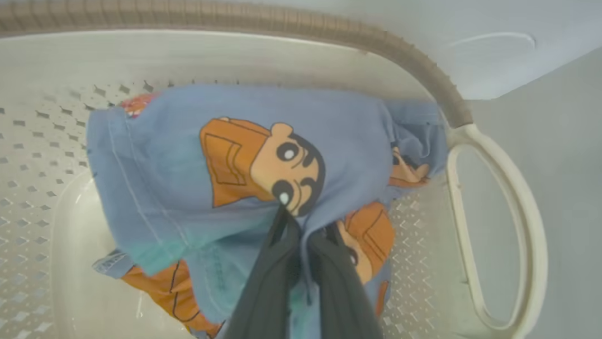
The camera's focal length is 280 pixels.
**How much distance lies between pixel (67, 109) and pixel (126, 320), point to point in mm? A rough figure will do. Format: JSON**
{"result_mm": 160}

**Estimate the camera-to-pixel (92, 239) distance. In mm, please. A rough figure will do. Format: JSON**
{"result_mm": 216}

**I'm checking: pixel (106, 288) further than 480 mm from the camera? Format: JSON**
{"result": false}

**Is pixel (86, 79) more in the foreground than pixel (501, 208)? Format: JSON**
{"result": true}

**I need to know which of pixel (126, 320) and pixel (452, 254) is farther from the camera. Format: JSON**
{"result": "pixel (126, 320)"}

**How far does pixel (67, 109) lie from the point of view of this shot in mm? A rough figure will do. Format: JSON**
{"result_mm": 152}

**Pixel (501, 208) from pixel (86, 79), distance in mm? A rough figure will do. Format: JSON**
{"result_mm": 382}

